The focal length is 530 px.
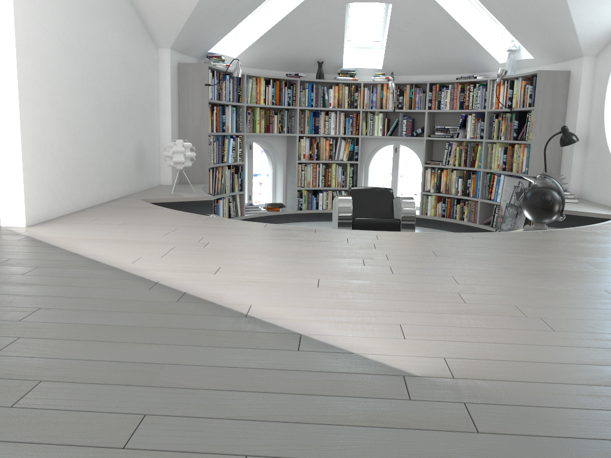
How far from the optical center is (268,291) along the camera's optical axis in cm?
215

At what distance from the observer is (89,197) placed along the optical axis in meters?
4.20

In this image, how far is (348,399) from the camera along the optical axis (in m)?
1.31

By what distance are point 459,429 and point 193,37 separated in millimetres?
5412

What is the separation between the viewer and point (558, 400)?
133 centimetres

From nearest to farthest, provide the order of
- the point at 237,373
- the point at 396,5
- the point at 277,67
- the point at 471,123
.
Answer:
the point at 237,373 < the point at 396,5 < the point at 471,123 < the point at 277,67

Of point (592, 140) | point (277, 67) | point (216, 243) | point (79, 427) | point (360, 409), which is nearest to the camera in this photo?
point (79, 427)

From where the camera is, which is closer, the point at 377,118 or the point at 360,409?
the point at 360,409

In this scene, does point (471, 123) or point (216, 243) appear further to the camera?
point (471, 123)

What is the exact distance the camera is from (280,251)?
113 inches

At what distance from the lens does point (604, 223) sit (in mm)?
4084

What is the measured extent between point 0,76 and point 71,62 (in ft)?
2.32

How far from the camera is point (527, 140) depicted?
6020 mm

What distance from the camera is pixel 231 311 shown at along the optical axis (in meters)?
1.91

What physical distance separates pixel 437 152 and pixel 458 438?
6.84 m

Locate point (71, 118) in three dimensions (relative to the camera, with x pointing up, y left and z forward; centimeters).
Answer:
(69, 171, 388)

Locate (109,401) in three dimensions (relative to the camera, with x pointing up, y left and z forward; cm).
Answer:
(-45, 47, 127)

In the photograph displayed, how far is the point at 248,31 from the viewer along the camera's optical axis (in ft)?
22.3

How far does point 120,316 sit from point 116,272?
595 millimetres

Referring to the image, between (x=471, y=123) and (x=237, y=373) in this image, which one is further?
(x=471, y=123)

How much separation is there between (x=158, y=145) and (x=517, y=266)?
4236 mm

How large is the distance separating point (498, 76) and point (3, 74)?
512 centimetres

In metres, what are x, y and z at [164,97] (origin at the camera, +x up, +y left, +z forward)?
(1.26, 1.53, 5.76)
